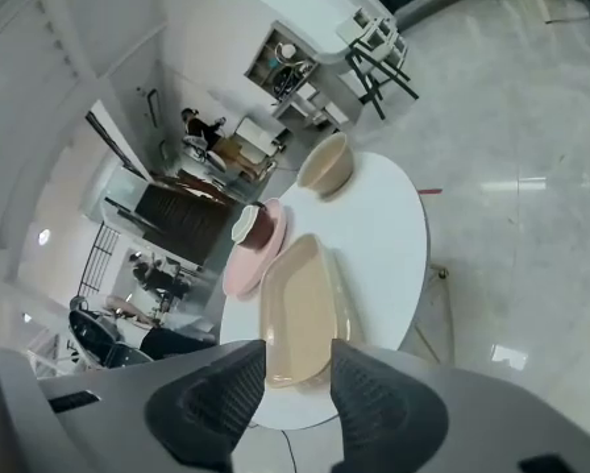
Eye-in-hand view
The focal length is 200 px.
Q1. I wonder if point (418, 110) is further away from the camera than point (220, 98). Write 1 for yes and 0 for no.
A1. 0

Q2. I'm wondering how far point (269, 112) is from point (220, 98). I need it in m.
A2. ~0.99 m

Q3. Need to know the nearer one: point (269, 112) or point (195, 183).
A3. The closer one is point (269, 112).

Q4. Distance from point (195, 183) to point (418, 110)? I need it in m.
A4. I get 4.11 m.

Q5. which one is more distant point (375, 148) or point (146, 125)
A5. I think point (146, 125).

